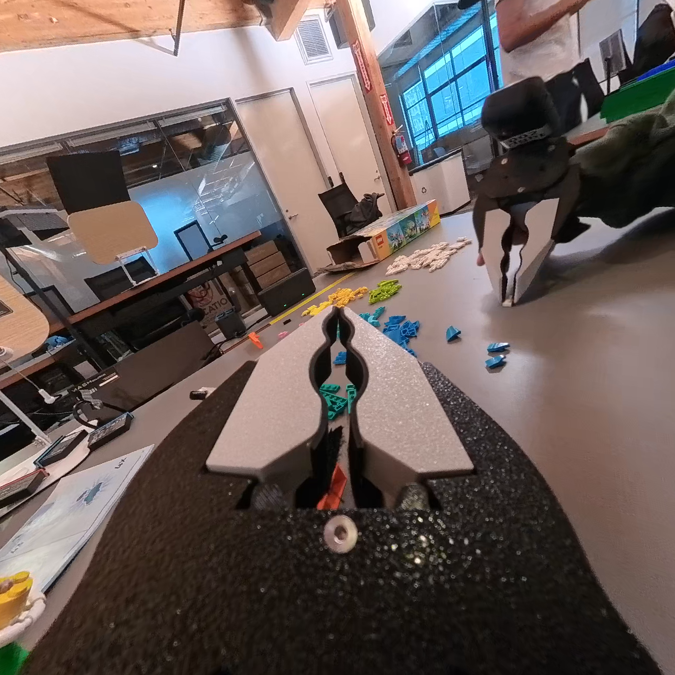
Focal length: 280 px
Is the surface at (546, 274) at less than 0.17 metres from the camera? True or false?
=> false
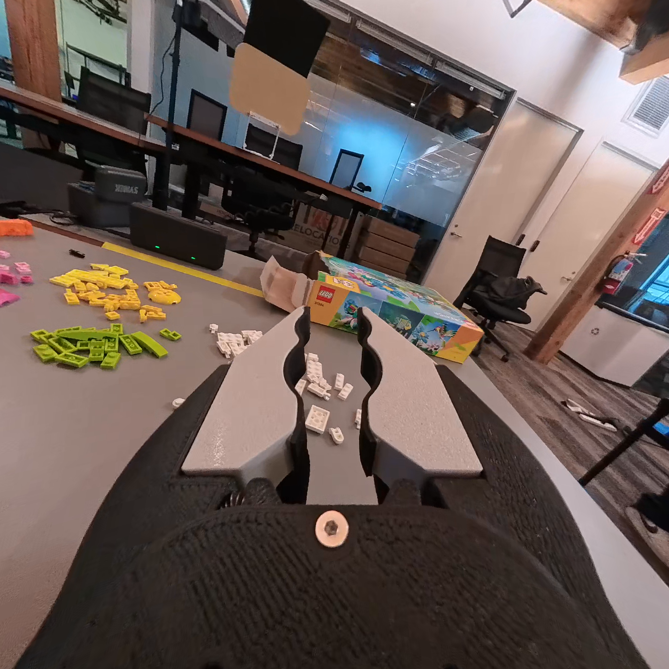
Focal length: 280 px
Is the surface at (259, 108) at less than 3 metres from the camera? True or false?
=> true
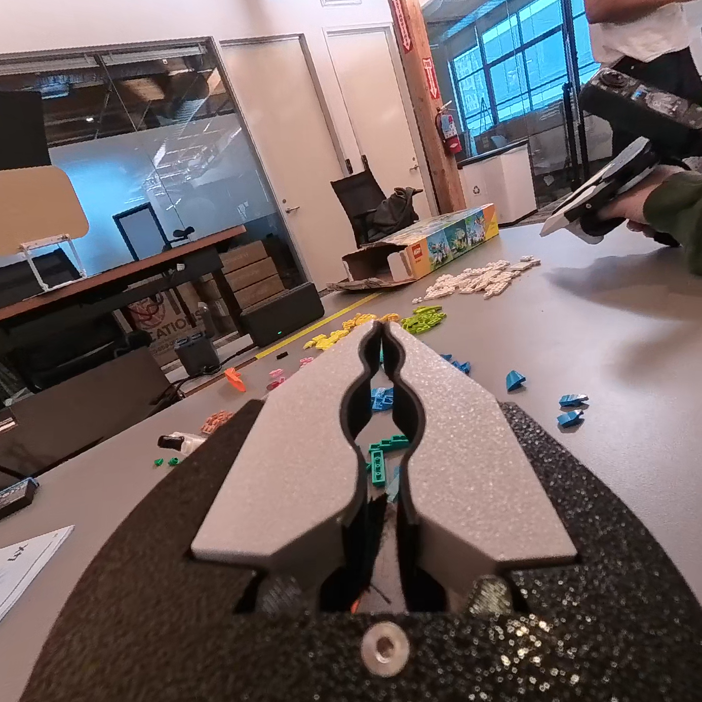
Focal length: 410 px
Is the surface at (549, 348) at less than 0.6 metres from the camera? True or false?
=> true
